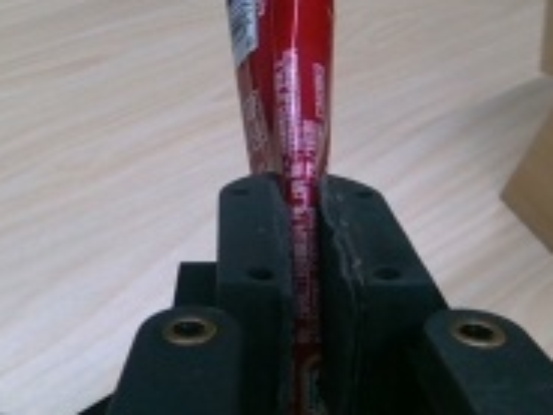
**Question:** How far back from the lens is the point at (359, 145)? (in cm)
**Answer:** Approximately 31.5 centimetres.

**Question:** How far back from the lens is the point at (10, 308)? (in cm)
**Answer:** Approximately 24.9 centimetres.

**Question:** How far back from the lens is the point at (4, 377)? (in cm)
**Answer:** Approximately 23.3 centimetres.

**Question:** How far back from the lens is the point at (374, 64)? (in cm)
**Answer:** Approximately 35.1 centimetres.

